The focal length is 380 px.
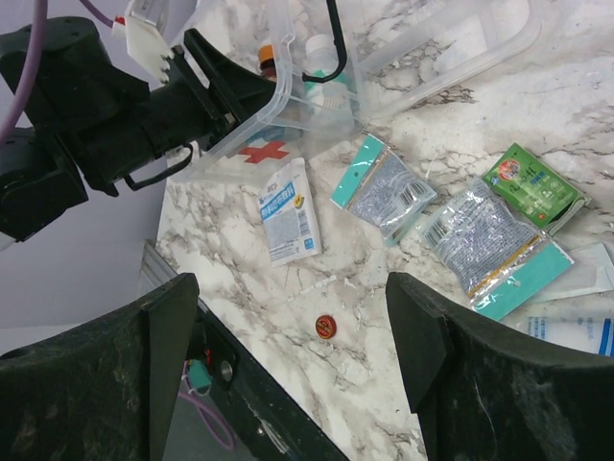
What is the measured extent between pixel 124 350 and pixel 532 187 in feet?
0.869

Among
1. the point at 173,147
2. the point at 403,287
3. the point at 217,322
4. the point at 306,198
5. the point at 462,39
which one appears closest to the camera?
the point at 403,287

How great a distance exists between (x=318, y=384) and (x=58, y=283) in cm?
57.3

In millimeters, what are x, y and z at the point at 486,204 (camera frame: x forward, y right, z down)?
(284, 135, -21)

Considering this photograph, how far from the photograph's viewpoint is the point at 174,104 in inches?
13.25

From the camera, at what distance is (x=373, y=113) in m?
0.379

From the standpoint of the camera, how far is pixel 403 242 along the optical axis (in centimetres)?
35.5

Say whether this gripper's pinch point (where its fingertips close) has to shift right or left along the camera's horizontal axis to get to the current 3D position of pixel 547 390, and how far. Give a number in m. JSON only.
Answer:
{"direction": "right", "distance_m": 0.041}

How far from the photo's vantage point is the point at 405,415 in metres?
0.352

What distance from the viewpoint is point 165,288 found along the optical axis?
0.398 ft

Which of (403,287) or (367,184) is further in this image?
(367,184)

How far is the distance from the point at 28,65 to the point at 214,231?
0.375 metres

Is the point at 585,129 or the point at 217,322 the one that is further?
the point at 217,322

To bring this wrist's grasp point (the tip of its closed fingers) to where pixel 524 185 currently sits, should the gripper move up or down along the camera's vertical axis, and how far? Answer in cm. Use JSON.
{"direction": "up", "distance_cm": 5.0}

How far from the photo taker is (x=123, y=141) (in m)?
0.317

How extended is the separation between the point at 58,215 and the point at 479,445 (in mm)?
341

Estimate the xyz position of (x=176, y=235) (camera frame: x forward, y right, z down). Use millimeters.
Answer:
(704, -248, 7)

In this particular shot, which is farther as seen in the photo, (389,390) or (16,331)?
(16,331)

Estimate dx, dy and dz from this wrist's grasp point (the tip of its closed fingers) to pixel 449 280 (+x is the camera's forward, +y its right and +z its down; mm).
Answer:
(173, 127, 23)

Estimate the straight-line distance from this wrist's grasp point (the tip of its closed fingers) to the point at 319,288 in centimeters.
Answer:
28.9

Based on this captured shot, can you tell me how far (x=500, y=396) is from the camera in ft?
0.214

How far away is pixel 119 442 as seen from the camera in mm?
85

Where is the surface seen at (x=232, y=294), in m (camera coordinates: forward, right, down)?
(0.565, -0.114, 0.093)

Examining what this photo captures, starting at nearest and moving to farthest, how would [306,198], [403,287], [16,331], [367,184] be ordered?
[403,287] < [367,184] < [306,198] < [16,331]

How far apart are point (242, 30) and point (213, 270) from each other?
14.35 inches

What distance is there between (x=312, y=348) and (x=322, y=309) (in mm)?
50

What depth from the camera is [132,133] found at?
32.0cm
